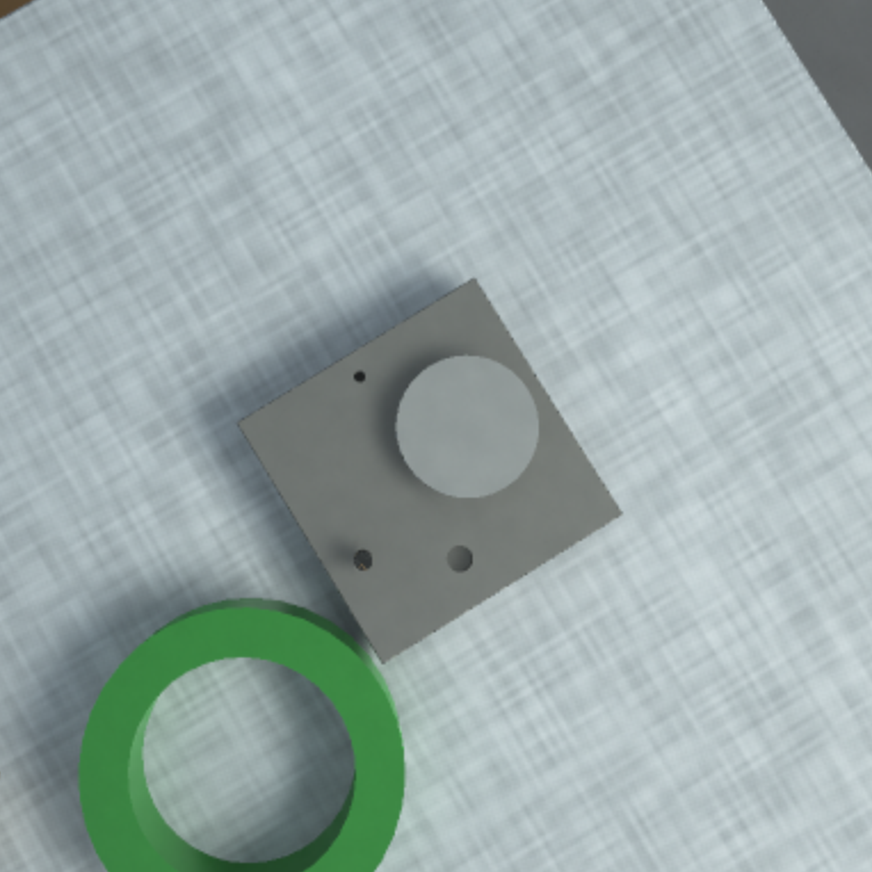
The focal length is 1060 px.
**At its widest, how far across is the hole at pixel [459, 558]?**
0.01 meters

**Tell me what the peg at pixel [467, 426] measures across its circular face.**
0.05 meters

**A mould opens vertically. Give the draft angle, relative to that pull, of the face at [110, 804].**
90°

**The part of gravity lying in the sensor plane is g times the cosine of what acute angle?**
86°

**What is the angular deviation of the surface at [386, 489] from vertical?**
90°

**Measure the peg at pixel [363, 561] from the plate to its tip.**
0.01 meters

